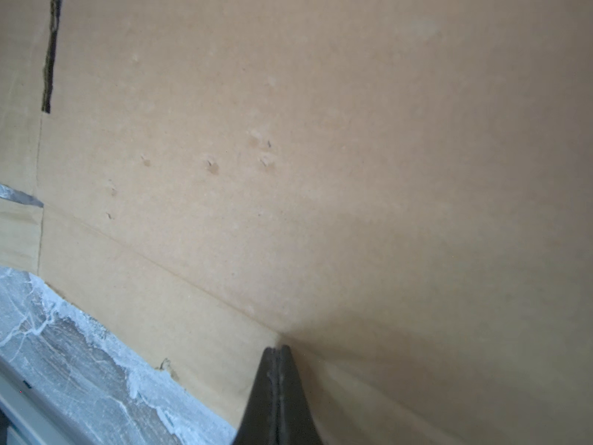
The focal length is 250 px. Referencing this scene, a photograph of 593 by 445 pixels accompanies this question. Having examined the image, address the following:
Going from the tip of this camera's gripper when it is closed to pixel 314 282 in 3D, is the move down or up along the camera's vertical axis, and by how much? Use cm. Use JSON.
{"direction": "up", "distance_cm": 2.8}

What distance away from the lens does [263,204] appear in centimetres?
9.4

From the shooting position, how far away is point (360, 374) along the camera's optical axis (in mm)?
90

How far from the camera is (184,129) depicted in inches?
4.06

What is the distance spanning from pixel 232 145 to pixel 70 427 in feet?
0.720

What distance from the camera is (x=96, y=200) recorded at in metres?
0.127

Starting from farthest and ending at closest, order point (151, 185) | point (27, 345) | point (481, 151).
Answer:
point (27, 345)
point (151, 185)
point (481, 151)

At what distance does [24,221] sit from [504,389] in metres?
0.263

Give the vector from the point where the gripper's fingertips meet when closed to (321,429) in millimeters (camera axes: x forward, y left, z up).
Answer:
(2, -18, -25)

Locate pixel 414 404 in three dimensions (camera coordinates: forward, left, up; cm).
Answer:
(8.6, -3.8, -5.5)

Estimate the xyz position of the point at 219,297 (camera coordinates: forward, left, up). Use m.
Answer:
(0.106, 0.034, -0.030)

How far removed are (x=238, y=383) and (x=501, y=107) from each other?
0.129 m

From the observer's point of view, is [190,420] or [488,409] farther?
[190,420]

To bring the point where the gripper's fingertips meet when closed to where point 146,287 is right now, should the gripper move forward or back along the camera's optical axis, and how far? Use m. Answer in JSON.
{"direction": "forward", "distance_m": 0.026}

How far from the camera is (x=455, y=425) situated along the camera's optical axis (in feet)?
0.272

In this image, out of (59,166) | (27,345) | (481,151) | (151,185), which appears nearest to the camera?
(481,151)

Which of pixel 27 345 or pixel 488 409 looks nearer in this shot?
pixel 488 409

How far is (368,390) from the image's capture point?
90 mm

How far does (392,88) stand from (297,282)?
0.068m

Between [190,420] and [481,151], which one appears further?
[190,420]

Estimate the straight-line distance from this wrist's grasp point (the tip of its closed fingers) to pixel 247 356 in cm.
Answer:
1.6

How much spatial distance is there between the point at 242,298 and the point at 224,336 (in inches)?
0.80

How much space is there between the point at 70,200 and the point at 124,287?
6.2 cm

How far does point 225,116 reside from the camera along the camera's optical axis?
0.096m

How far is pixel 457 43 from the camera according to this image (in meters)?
0.072

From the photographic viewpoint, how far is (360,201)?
0.084 meters

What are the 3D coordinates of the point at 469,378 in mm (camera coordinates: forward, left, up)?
(80, -51, -43)
